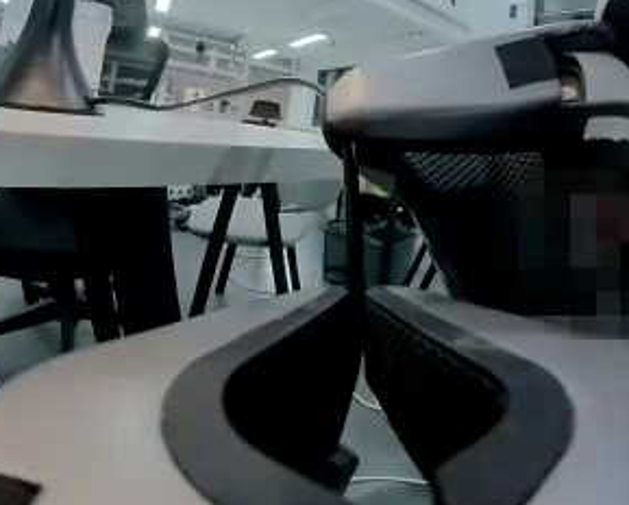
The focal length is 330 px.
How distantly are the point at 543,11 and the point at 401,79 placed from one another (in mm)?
5124

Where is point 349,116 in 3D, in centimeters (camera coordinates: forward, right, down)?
(9.4, 1.0, -4.1)

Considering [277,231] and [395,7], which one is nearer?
[277,231]

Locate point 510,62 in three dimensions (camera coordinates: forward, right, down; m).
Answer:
(0.074, 0.057, -0.052)

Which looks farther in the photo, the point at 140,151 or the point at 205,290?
the point at 205,290

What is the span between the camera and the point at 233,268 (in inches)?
70.79

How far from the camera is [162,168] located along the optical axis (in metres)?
0.100

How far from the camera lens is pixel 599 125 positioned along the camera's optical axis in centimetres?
7.2

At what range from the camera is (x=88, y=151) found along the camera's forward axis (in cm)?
8.2

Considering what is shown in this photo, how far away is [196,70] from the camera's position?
2685 millimetres

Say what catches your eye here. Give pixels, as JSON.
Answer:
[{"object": "thin dark cord", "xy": [351, 214]}]

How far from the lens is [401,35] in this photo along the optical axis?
3.954 metres

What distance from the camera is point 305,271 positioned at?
1.850 meters

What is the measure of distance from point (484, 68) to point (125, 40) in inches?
49.80

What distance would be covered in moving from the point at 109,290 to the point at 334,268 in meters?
1.215

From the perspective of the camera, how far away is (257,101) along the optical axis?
10.109 feet

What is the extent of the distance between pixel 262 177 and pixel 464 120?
3.17 inches

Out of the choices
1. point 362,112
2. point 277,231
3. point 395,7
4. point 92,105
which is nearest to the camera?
point 362,112
